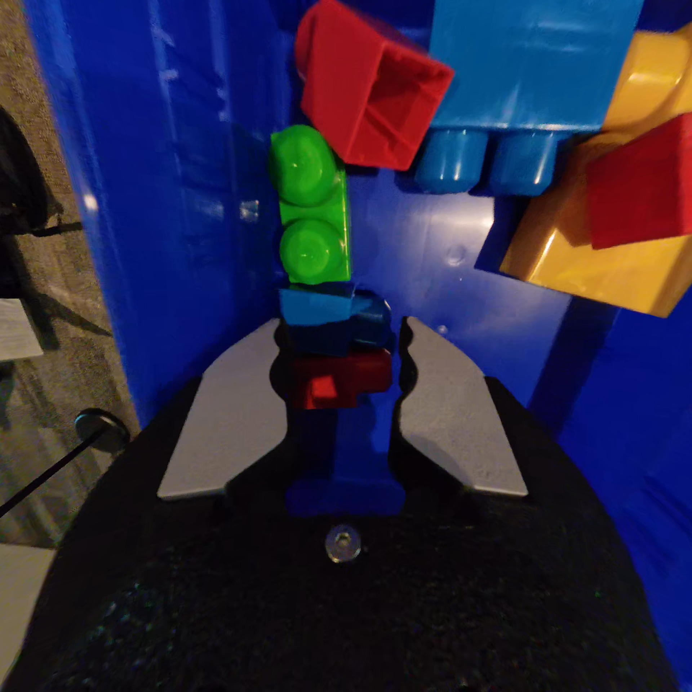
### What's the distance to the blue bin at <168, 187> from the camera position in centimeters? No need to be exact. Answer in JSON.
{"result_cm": 8}

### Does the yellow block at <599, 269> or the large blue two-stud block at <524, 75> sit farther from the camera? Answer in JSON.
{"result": "yellow block"}

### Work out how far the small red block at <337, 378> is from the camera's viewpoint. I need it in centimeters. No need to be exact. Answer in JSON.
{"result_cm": 16}

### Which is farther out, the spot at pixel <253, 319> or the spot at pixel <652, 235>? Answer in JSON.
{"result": "spot at pixel <253, 319>"}

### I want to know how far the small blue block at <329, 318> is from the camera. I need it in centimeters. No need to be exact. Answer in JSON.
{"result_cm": 14}

